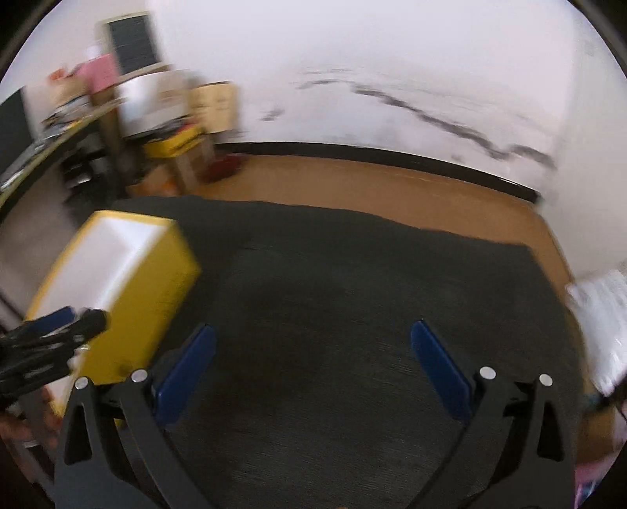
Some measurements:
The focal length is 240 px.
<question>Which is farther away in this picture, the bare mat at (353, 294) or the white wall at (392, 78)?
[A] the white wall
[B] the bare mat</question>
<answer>A</answer>
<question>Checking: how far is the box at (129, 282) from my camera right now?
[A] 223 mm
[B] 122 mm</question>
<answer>A</answer>
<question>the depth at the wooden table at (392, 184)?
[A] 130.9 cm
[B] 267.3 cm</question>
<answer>A</answer>
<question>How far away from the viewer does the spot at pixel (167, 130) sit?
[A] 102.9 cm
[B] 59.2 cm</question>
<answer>A</answer>
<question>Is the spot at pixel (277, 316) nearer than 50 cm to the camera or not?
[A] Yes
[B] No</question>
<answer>A</answer>
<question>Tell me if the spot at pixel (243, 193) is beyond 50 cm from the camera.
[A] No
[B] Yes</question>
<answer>B</answer>
